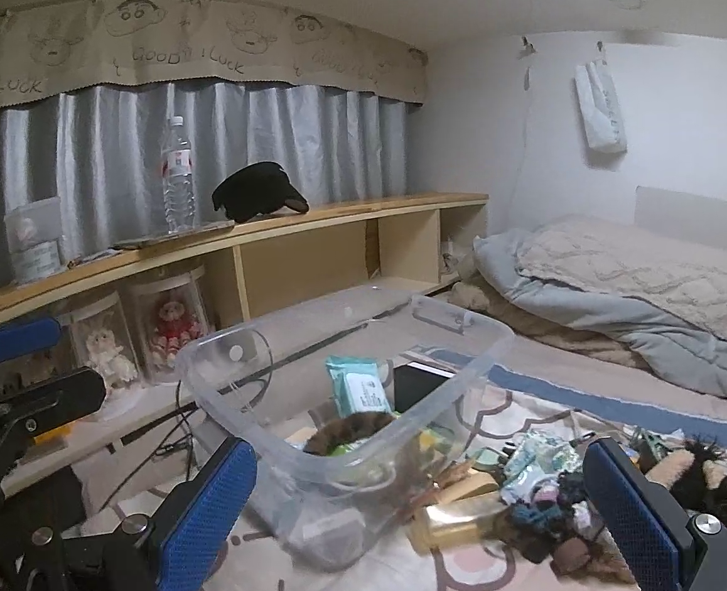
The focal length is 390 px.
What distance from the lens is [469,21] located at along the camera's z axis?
1062mm

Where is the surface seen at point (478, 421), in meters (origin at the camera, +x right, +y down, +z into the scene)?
(0.187, 0.207, 0.598)

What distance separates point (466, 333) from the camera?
555mm

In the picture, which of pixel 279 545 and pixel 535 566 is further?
pixel 279 545

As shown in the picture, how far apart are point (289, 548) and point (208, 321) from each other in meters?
0.515

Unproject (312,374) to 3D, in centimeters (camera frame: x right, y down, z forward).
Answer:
(-8.1, 12.0, 58.9)

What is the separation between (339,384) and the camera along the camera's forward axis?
57.8 cm

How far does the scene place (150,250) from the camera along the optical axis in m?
0.578

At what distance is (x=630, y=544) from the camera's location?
6.3cm

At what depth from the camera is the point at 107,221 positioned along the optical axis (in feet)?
2.409

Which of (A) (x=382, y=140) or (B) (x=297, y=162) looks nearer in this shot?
(B) (x=297, y=162)

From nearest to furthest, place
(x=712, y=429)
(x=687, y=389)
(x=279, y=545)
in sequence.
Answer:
(x=279, y=545) → (x=712, y=429) → (x=687, y=389)

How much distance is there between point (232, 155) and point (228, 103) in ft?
0.484

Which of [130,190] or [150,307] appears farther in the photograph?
[130,190]

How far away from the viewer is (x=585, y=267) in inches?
32.76

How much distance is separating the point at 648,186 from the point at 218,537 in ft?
4.444

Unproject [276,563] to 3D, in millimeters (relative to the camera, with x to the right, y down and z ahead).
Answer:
(-108, 288, 346)

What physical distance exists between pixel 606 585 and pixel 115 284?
87.7 centimetres

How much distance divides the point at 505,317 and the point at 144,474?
2.889ft

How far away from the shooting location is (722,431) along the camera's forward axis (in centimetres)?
42.1

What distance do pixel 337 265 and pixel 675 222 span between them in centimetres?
111.1

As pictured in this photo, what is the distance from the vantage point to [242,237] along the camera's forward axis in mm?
708

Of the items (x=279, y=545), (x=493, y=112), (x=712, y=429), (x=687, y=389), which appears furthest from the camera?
(x=493, y=112)
